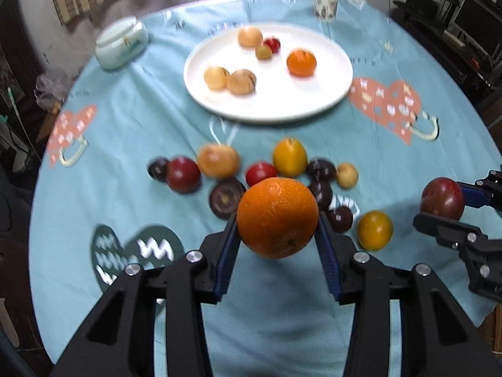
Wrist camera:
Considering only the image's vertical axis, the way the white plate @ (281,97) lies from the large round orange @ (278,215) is up.
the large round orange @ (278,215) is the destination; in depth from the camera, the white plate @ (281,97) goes closer
